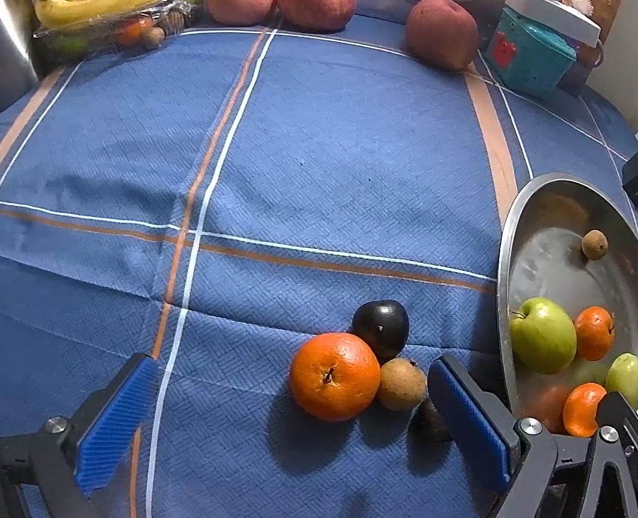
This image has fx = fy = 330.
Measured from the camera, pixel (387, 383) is 13.7 centimetres away.
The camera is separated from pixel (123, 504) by 10.9 centimetres.
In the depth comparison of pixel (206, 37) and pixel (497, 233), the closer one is pixel (497, 233).
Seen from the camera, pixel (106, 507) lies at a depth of 10.6 centimetres.
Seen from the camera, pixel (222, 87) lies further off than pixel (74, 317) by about 7.8 centimetres.
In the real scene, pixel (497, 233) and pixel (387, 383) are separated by 13.0 centimetres, point to point.
